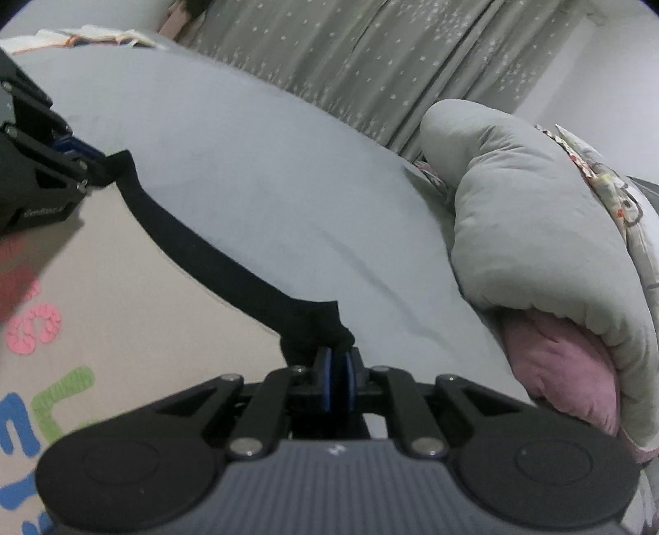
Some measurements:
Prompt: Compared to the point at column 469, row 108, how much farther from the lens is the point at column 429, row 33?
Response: 0.91 m.

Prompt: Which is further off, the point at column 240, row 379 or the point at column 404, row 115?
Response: The point at column 404, row 115.

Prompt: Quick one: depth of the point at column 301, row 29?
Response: 1.51 m.

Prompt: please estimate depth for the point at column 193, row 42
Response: 1.50 m.

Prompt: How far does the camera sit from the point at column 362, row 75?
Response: 1.68 m.

